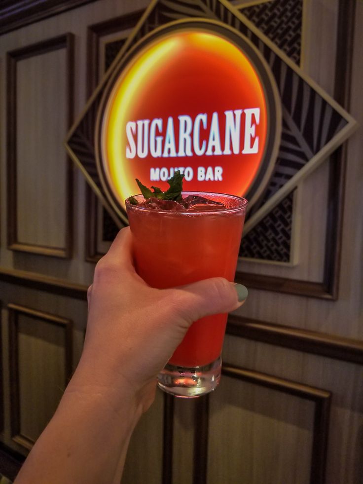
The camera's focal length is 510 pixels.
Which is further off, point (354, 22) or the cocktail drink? point (354, 22)
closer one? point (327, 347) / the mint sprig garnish mint sprig garnish
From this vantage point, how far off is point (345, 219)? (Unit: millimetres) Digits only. 519
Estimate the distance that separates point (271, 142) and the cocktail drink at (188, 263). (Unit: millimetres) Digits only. 228
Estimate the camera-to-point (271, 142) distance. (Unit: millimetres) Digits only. 530
